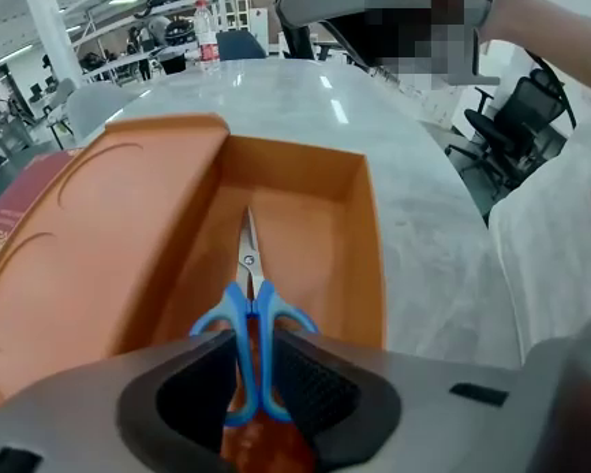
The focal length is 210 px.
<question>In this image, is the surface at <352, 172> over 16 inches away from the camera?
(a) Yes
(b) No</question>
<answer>b</answer>
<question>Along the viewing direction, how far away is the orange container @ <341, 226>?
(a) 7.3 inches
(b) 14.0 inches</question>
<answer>a</answer>
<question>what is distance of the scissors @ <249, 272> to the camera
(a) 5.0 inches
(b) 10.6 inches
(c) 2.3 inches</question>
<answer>a</answer>
